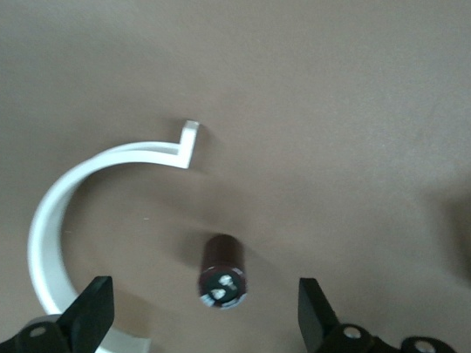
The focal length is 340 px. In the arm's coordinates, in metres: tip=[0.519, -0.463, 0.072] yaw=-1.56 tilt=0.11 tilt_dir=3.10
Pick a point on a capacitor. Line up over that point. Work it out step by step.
Capacitor: pixel (222, 287)
Where the gripper would land: (209, 263)
Gap right in the picture ≈ 0.007 m
Gap up in the picture ≈ -0.012 m
Picture right, in the arm's axes = (cos(yaw), sin(yaw)) = (cos(-1.56), sin(-1.56)) = (0.011, -1.000)
Picture up, in the arm's axes = (-sin(yaw), cos(yaw)) = (1.000, 0.011)
Move = gap right × picture right + gap up × picture up = 0.007 × (0.011, -1.000) + (-0.012) × (1.000, 0.011) = (-0.012, -0.007) m
Target = tip + move = (0.519, -0.463) + (-0.012, -0.007) = (0.507, -0.470) m
Length of the move = √((-0.012)² + (-0.007)²) = 0.014 m
Already lined up (within 0.02 m)? 0.014 < 0.02, so yes
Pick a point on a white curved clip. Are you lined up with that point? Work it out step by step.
White curved clip: pixel (122, 349)
Where the gripper would land: (209, 263)
Gap right in the picture ≈ -0.068 m
Gap up in the picture ≈ -0.082 m
Picture right, in the arm's axes = (cos(yaw), sin(yaw)) = (cos(-1.56), sin(-1.56)) = (0.011, -1.000)
Picture up, in the arm's axes = (-sin(yaw), cos(yaw)) = (1.000, 0.011)
Move = gap right × picture right + gap up × picture up = -0.068 × (0.011, -1.000) + (-0.082) × (1.000, 0.011) = (-0.083, 0.067) m
Target = tip + move = (0.519, -0.463) + (-0.083, 0.067) = (0.436, -0.396) m
Length of the move = √((-0.083)² + 0.067²) = 0.107 m
Lined up (within 0.02 m)? 0.107 ≥ 0.02, so no
